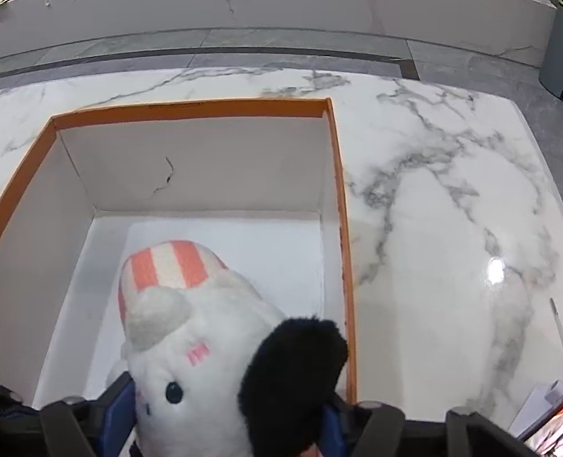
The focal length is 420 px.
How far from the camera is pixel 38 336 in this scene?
26.7cm

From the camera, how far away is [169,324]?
0.379ft

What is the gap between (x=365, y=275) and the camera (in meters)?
0.329

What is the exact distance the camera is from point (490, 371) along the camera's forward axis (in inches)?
10.78

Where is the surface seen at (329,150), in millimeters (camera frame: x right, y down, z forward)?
(34, -54, 289)

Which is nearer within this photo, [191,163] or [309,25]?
[191,163]

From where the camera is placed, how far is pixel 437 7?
4.732 feet

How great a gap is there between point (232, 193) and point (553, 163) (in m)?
1.188

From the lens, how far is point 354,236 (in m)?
0.355

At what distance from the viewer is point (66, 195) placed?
31.7 centimetres

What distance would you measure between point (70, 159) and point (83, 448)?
30.8 centimetres

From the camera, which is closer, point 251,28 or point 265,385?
point 265,385

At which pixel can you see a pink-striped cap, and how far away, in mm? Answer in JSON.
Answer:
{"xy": [170, 266], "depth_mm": 133}

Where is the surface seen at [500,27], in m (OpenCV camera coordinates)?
(0.919, -0.845, 1.437)

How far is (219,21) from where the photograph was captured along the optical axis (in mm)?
1626

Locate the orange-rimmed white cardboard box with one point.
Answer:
(335, 219)

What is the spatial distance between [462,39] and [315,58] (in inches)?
26.08

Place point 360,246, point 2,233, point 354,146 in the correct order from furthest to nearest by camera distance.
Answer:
point 354,146 → point 360,246 → point 2,233

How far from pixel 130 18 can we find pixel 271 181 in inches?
66.89
